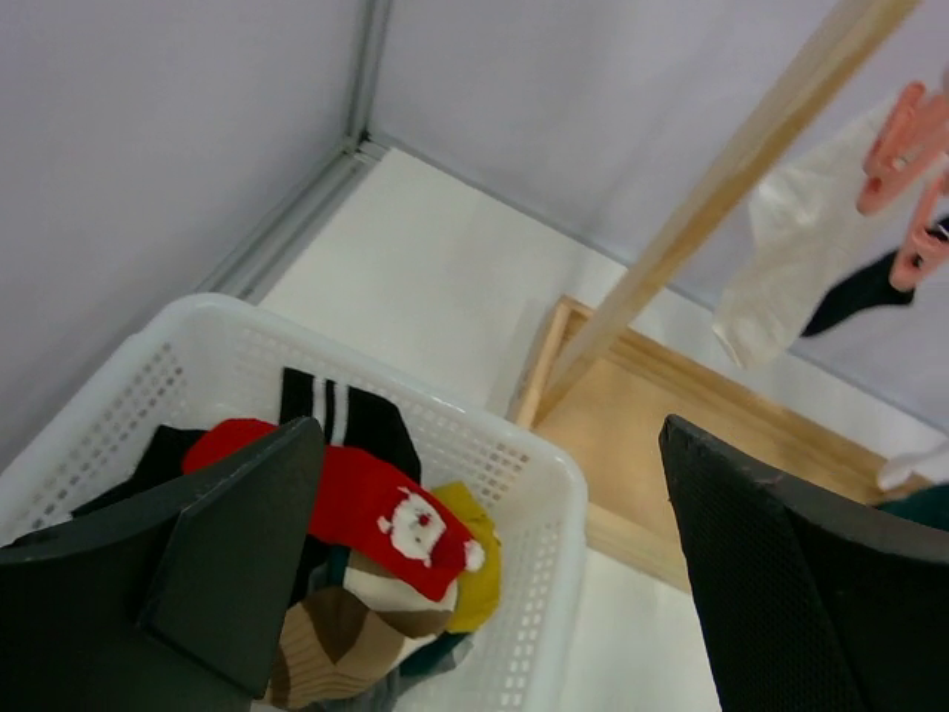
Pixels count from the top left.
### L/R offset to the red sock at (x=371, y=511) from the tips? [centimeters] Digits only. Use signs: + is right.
-7.8

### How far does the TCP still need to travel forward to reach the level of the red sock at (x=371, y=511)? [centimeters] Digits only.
9.3

